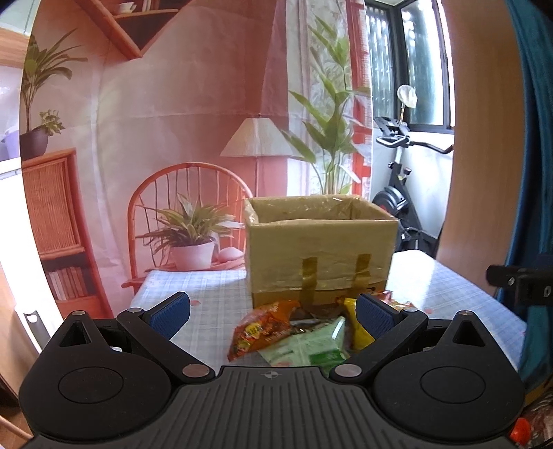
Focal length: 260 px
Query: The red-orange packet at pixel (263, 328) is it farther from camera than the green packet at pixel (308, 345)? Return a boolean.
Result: True
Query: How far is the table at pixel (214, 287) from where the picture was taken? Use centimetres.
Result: The depth is 64.6 centimetres.
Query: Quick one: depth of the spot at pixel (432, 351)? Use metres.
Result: 0.060 metres from the camera.
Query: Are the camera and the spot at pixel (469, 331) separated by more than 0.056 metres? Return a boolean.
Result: True
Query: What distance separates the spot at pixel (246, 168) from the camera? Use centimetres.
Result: About 76.5 centimetres.
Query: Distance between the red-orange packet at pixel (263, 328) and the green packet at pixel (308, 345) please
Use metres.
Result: 0.085 metres
